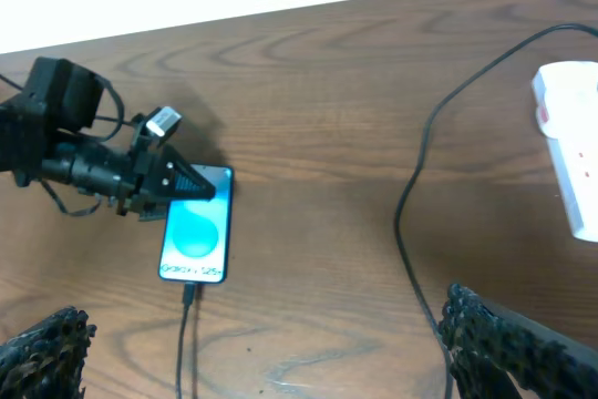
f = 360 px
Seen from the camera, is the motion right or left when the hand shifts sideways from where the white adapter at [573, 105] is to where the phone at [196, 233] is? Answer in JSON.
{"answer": "left"}

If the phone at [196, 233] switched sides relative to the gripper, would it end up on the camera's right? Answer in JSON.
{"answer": "yes"}

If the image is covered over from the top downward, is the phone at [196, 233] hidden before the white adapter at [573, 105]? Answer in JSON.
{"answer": "no"}

